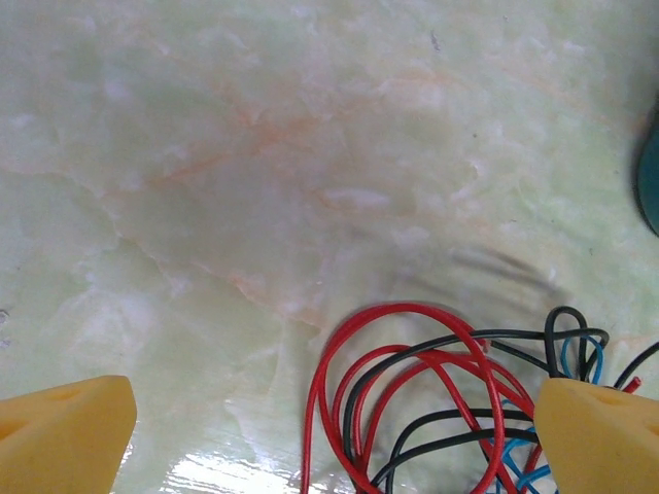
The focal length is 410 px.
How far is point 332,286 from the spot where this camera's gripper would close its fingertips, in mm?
83

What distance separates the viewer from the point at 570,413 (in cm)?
8.1

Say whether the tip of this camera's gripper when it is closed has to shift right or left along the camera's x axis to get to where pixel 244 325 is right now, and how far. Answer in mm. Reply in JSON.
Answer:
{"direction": "left", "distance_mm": 36}

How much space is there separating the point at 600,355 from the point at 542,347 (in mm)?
32

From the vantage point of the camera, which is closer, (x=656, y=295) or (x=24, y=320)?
(x=24, y=320)

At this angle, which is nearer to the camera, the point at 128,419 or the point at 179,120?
the point at 128,419

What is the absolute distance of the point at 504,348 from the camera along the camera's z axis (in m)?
0.196

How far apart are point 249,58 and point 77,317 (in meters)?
0.126

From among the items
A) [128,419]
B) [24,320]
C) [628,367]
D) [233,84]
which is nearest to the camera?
[128,419]

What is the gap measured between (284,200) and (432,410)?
4.63 inches

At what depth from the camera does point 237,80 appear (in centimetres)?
17.1

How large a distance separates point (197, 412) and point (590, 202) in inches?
8.66

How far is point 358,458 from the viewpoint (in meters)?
0.173

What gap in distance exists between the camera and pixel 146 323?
0.517ft

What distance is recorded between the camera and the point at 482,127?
0.659 ft

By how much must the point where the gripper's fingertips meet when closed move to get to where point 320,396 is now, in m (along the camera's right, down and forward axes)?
(-0.005, 0.034, 0.077)

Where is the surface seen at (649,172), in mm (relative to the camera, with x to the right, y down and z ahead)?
(169, -39, 212)

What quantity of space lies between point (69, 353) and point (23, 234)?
0.048 meters

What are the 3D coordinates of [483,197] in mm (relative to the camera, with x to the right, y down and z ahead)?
(76, -24, 199)

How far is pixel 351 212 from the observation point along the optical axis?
181mm

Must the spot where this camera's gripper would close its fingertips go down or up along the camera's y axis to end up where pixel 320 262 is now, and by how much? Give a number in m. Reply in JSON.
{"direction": "up", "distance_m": 0.023}

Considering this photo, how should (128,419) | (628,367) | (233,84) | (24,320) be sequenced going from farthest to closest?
(628,367) > (233,84) > (24,320) > (128,419)

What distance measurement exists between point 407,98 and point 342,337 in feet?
0.377

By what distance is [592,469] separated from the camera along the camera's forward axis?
0.247 feet

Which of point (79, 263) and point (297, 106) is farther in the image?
point (297, 106)

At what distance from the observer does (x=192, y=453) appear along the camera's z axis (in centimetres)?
16.0

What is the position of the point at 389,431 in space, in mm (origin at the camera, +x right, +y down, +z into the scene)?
(27, 83, 181)
